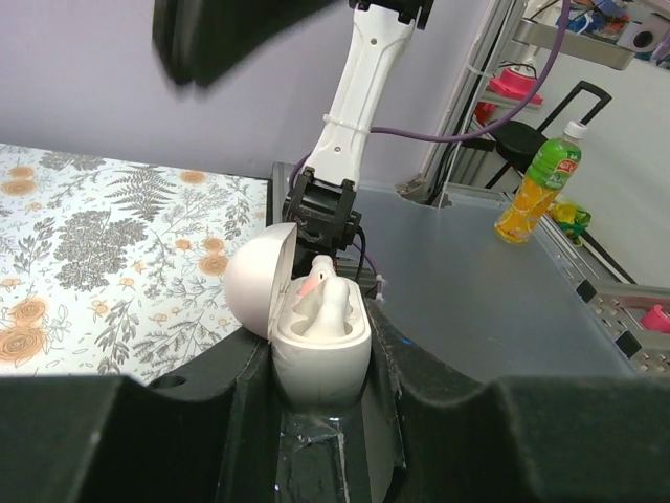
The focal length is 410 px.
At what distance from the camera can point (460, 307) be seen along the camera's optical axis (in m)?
0.579

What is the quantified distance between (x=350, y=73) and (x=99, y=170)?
437 millimetres

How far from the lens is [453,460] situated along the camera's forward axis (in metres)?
0.040

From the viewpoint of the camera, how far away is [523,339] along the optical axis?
0.560 metres

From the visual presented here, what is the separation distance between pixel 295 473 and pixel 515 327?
1.227 feet

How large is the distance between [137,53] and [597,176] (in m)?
2.534

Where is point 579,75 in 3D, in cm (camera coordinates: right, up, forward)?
(127.9, 90.7, 205.3)

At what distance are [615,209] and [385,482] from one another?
269.4cm

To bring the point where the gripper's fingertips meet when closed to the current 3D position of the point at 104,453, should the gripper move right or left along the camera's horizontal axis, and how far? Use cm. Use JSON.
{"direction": "left", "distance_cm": 1.7}

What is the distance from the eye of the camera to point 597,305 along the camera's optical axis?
64.6 cm

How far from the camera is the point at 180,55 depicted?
0.308ft

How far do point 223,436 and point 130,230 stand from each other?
0.554 m

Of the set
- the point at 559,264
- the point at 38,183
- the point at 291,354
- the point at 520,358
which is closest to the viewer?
the point at 291,354

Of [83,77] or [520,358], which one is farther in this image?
[83,77]

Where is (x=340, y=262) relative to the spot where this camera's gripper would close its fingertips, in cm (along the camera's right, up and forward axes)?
(2.1, 0.8, 43.3)

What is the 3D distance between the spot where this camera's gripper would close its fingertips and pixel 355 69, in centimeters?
35.2

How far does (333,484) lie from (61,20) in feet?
2.274

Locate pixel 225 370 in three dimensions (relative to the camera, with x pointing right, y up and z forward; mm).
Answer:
(-20, -23, 82)

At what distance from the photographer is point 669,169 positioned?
1.993 m

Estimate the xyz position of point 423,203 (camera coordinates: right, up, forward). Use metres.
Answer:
(0.186, 0.099, 0.791)

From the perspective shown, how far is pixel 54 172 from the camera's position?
60.8 cm

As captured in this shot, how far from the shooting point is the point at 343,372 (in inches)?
3.56

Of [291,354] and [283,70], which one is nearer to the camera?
[291,354]

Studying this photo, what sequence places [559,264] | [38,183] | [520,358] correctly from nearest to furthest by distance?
[520,358] → [38,183] → [559,264]

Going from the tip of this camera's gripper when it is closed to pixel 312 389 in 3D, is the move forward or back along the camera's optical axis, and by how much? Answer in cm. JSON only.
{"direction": "back", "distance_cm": 5.9}

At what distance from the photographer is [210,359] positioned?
0.088 meters
